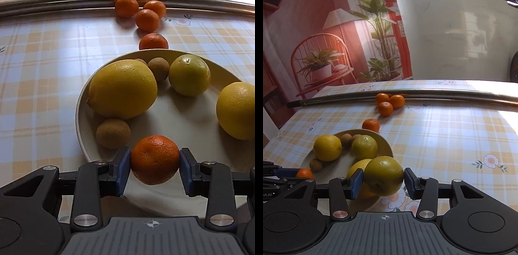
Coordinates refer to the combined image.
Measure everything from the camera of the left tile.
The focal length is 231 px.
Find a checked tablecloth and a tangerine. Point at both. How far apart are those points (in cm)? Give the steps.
Checked tablecloth: at (4, 90), depth ~ 22.7 cm
Tangerine: at (155, 158), depth ~ 13.9 cm
Gap in the image plane ~ 18.0 cm
Depth gap = 22.7 - 13.9 = 8.8 cm
Distance = sqrt(gap in the image plane**2 + depth gap**2) = sqrt(18.0**2 + 8.8**2) = 20.0 cm
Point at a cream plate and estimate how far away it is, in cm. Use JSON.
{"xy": [184, 203], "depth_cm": 17.0}
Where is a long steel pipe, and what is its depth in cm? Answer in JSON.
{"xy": [35, 5], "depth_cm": 32.7}
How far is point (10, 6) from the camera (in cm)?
31.1
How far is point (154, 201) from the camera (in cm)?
16.6
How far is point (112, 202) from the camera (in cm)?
17.6
